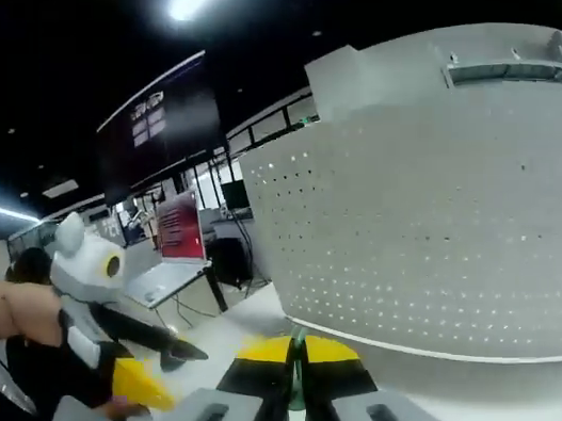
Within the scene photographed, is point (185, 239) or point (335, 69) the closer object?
point (185, 239)

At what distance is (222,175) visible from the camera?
19.530ft

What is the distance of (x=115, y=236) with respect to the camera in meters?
4.817

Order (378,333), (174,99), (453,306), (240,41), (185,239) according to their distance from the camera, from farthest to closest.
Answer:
1. (240,41)
2. (185,239)
3. (174,99)
4. (378,333)
5. (453,306)

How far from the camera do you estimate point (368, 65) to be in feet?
7.263

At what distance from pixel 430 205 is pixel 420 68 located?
106.68 inches

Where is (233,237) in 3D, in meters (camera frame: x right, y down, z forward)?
(-0.595, 0.324, 2.747)

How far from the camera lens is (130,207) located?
4.911 m

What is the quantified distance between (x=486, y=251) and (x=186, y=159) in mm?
695

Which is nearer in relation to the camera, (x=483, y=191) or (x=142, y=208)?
(x=483, y=191)

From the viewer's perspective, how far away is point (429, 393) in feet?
0.581

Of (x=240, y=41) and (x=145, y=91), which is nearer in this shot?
(x=145, y=91)

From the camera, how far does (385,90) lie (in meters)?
2.198

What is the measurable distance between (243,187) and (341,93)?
1.773 meters

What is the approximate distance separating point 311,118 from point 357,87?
56.01 inches

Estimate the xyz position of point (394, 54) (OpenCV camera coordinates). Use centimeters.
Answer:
(129.2, -191.2, 197.4)

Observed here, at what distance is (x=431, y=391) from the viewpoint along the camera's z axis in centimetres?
17.8

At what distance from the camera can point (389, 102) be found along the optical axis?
0.216m

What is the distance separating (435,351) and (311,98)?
401.7cm

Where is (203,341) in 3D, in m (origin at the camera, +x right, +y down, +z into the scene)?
(-0.192, 0.308, 0.452)

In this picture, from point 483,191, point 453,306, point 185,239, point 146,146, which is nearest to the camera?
point 483,191

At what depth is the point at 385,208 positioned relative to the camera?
25.7 centimetres

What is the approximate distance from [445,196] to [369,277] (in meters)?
0.161
